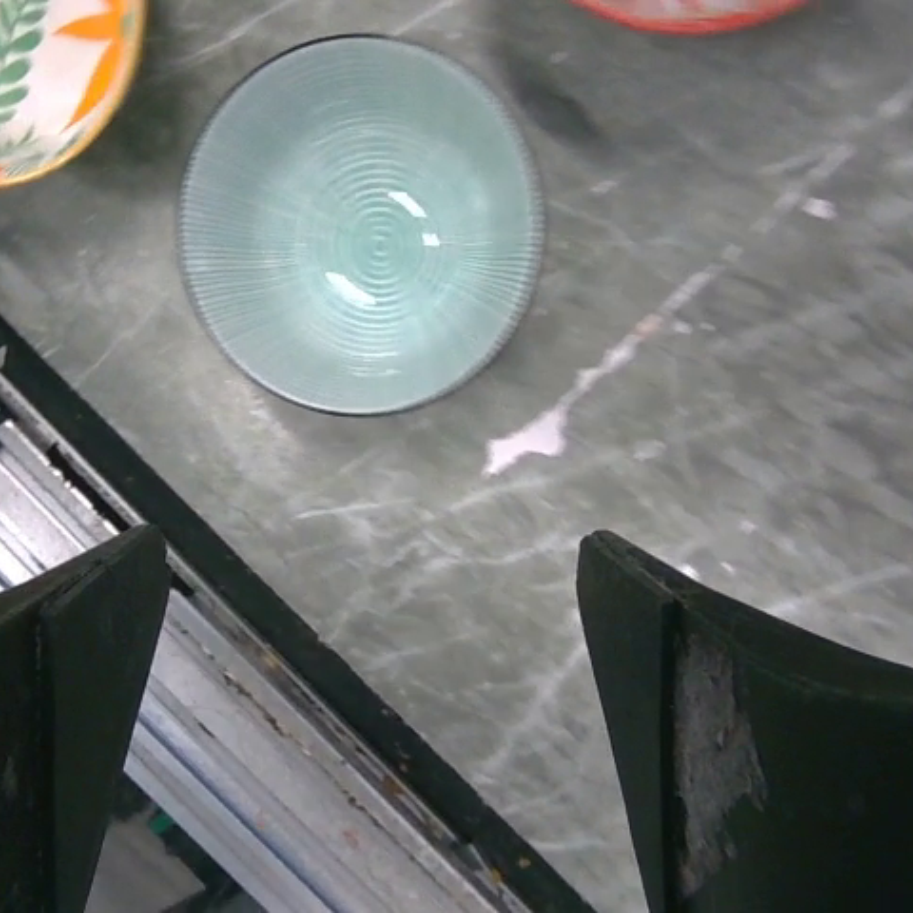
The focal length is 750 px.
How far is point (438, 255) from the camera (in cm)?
26.9
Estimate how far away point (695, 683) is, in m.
0.092
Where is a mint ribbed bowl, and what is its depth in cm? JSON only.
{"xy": [362, 210], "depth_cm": 27.1}
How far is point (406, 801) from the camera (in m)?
0.344
